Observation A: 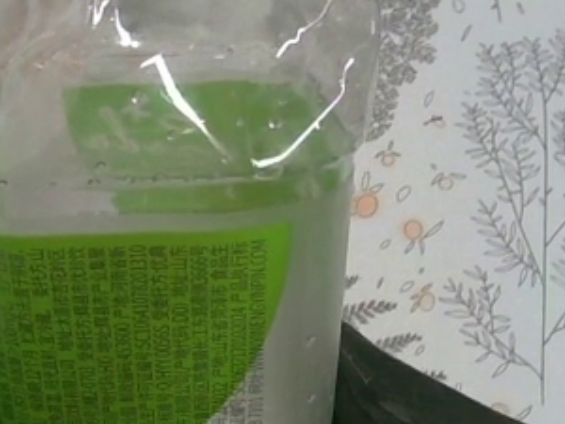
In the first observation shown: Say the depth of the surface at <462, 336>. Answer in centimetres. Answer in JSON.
{"answer_cm": 35.2}
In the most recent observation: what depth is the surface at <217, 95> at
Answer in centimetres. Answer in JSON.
{"answer_cm": 7.7}
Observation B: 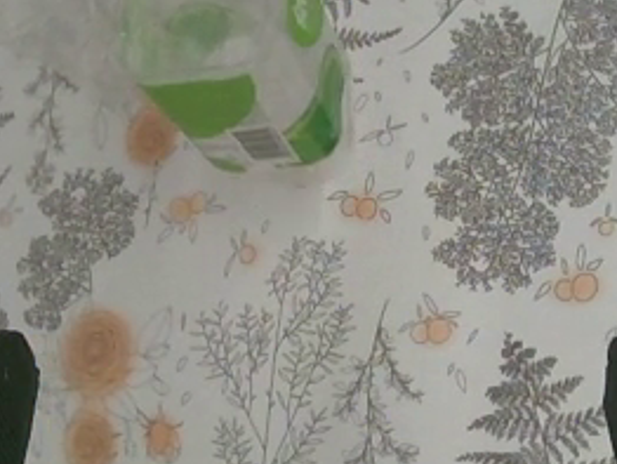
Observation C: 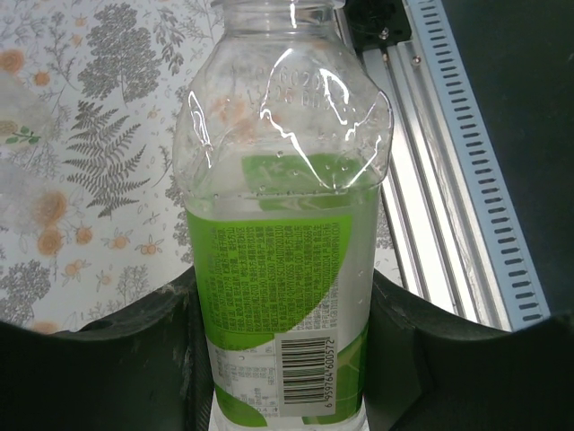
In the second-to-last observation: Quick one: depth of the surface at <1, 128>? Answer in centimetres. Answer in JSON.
{"answer_cm": 48.6}
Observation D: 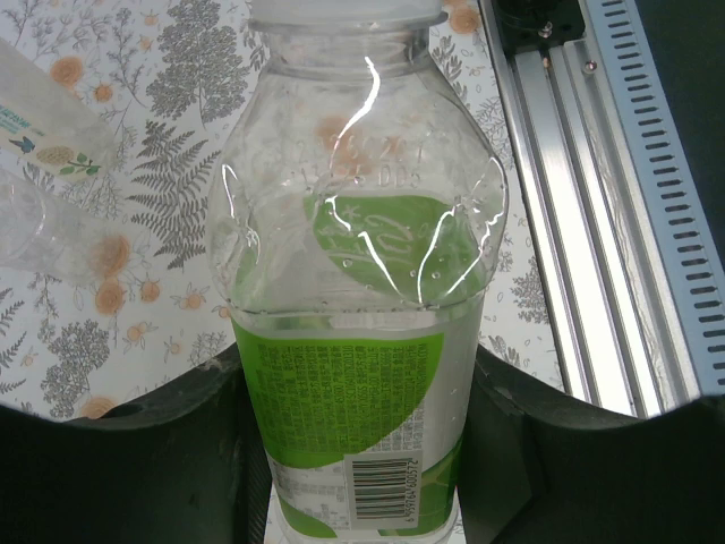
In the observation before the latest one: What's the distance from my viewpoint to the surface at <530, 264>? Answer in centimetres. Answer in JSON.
{"answer_cm": 35.4}
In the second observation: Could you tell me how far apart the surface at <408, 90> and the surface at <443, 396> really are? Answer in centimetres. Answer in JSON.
{"answer_cm": 13.2}
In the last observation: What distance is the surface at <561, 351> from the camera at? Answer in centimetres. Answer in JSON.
{"answer_cm": 33.6}
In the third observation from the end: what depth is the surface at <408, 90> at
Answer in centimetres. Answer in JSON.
{"answer_cm": 40.3}
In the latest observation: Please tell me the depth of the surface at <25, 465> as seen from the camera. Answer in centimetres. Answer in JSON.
{"answer_cm": 3.9}
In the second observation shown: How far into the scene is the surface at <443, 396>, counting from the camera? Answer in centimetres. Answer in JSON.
{"answer_cm": 36.9}
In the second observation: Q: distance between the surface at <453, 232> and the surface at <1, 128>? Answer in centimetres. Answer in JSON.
{"answer_cm": 25.1}
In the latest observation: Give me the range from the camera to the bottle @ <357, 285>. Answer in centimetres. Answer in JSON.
{"answer_cm": 7.7}
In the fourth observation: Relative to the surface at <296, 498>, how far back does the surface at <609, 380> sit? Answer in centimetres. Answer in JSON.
{"answer_cm": 22.4}
